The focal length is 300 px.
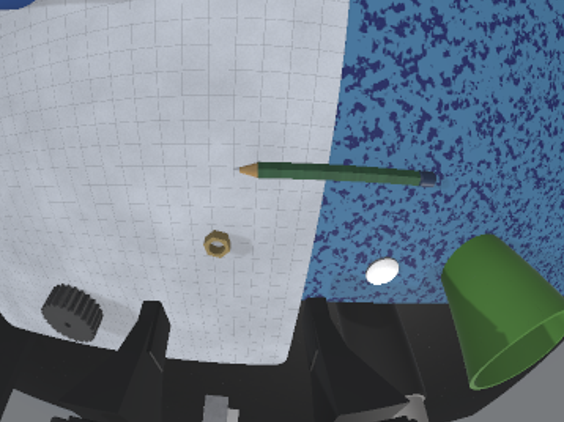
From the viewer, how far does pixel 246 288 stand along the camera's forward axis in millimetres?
181

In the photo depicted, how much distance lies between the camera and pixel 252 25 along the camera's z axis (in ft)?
0.339

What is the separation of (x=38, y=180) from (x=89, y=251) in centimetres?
5.6

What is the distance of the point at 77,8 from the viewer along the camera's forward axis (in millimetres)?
87

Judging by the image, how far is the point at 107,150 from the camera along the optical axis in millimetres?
126

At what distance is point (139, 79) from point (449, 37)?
14.0 centimetres

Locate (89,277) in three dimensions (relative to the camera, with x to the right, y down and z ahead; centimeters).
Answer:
(-13.3, 4.5, 17.2)

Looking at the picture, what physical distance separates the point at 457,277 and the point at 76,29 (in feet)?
0.808

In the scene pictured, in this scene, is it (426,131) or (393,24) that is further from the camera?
(426,131)

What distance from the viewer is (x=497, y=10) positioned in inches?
3.77

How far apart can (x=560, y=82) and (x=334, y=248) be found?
180 millimetres

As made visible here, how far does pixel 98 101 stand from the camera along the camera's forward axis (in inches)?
4.44

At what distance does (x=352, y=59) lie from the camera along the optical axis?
11.3 cm

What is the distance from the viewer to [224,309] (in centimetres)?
19.2

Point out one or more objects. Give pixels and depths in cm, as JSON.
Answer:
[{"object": "nut", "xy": [213, 248], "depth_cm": 15.9}, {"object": "cup", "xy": [501, 310], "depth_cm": 12.0}, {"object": "gear", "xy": [73, 312], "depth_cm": 16.1}, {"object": "coin", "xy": [382, 270], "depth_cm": 17.7}, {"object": "pencil", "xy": [339, 173], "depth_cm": 13.3}]

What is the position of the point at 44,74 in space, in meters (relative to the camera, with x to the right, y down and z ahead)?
(-0.112, -0.069, 0.100)
